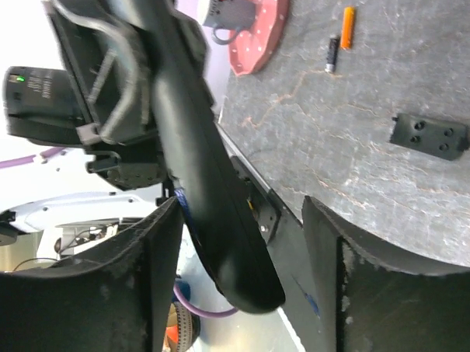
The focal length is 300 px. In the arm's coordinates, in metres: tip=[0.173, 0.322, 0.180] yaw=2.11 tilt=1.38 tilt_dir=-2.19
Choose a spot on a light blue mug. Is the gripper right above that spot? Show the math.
Light blue mug: at (223, 9)
Going straight down, the gripper lands at: (451, 211)
Offset right in the picture ≈ -0.261 m
Offset up in the picture ≈ 0.349 m
Picture right, in the arm's axes = (cos(yaw), sin(yaw)) = (cos(2.11), sin(2.11)) = (-0.513, 0.858)
Picture up, in the arm's axes = (-sin(yaw), cos(yaw)) = (-0.858, -0.513)
Move = offset right · picture right + offset up · picture up = -0.261 · (-0.513, 0.858) + 0.349 · (-0.858, -0.513) = (-0.166, -0.403) m
Target = tip + move = (0.173, 0.322) + (-0.166, -0.403) = (0.007, -0.081) m
Distance to move = √((-0.166)² + (-0.403)²) = 0.436 m
Lined up (within 0.02 m)? 0.436 ≥ 0.02, so no
